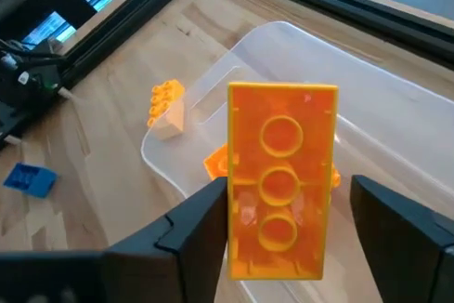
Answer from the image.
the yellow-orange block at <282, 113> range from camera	9.0 cm
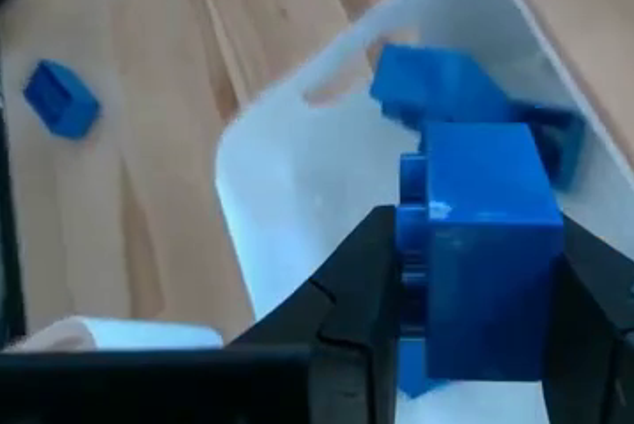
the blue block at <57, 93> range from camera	41.2 cm
